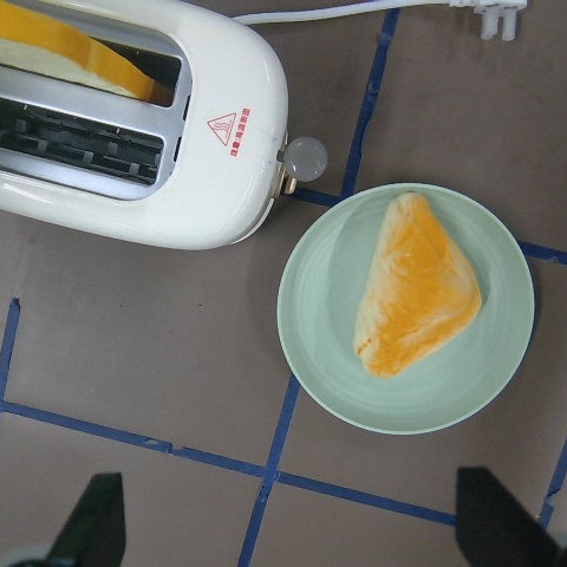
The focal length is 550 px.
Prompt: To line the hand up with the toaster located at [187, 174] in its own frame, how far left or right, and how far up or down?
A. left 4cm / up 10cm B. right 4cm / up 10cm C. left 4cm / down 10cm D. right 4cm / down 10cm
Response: A

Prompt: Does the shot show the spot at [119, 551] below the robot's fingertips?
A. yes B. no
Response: A

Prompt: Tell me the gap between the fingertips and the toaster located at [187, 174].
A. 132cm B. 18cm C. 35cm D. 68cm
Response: B

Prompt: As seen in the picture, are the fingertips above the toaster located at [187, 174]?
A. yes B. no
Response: B

